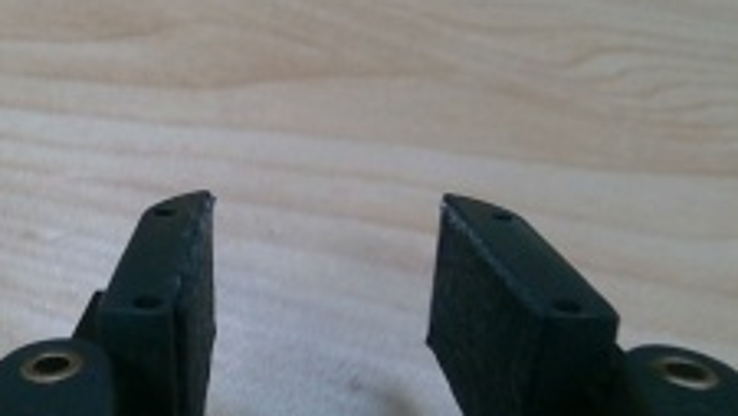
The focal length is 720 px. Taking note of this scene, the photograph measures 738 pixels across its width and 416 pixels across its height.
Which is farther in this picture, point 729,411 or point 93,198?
point 93,198

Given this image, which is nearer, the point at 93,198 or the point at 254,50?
the point at 93,198

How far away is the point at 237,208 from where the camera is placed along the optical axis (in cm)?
13.9

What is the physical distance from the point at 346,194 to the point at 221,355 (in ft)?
0.139

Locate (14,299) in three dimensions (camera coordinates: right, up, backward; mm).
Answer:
(-63, -16, -120)

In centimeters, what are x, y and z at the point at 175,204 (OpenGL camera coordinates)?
(-2.6, 0.0, -9.2)

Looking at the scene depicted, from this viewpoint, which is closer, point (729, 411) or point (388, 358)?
point (729, 411)

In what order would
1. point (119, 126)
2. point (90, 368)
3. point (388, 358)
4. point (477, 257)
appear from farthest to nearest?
point (119, 126), point (388, 358), point (477, 257), point (90, 368)

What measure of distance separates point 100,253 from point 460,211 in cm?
7.0

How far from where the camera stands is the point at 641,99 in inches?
6.76

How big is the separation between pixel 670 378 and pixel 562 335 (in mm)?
10

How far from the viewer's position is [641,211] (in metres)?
0.152

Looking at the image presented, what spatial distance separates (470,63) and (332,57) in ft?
0.106

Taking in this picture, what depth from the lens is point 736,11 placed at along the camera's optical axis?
0.643ft

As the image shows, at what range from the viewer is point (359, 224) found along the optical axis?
14.1cm

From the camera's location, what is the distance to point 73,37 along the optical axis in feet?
0.536

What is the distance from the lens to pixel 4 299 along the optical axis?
120 mm

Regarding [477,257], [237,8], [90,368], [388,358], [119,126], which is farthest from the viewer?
[237,8]

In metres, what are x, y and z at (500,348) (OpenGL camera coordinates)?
(0.014, -0.016, -0.082)

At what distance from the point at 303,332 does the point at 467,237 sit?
44 mm

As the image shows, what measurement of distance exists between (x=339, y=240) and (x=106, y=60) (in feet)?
0.236

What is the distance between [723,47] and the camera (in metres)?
0.187

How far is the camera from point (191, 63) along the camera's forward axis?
0.163 metres
